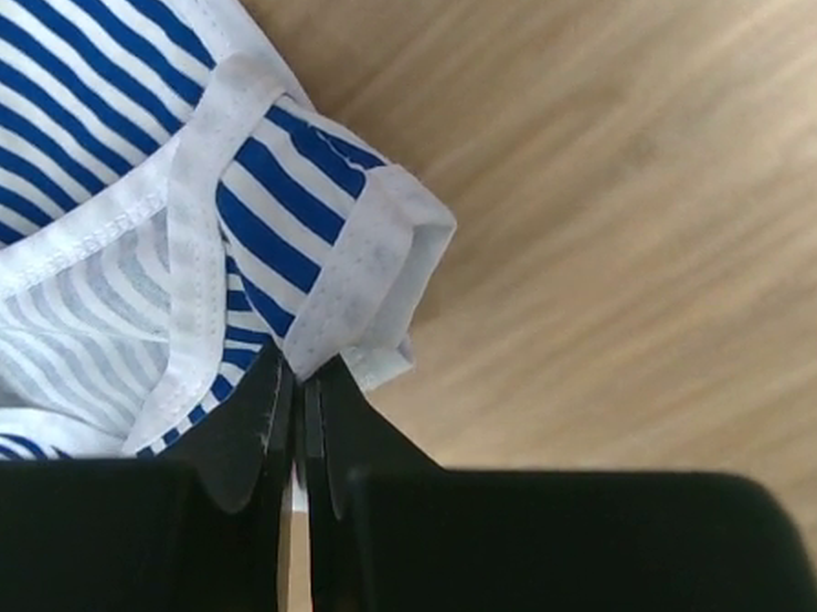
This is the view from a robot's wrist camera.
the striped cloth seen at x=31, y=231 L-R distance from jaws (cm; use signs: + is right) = -6.7
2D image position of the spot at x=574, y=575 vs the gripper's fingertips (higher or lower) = lower
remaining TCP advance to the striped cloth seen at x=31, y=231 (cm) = 4.0
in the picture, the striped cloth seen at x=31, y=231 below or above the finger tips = above
